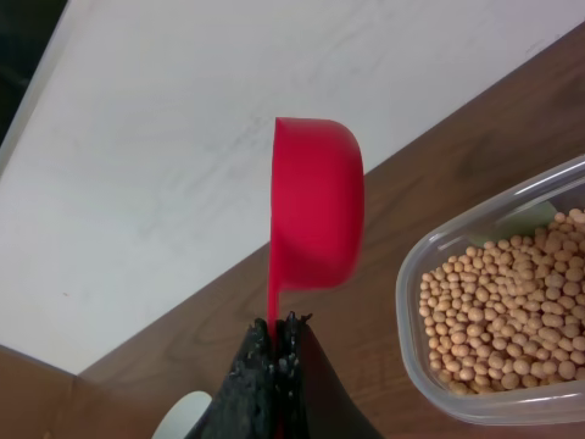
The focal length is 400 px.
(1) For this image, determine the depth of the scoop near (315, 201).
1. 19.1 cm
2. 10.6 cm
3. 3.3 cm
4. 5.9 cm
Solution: 2. 10.6 cm
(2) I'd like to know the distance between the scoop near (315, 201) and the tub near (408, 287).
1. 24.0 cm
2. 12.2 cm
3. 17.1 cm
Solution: 3. 17.1 cm
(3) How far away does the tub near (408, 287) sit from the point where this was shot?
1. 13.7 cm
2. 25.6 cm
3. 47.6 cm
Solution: 2. 25.6 cm
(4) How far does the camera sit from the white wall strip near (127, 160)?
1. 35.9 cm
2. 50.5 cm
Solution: 2. 50.5 cm
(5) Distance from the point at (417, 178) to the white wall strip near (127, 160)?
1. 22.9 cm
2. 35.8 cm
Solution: 2. 35.8 cm
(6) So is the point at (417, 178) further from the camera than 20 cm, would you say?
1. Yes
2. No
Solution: 1. Yes
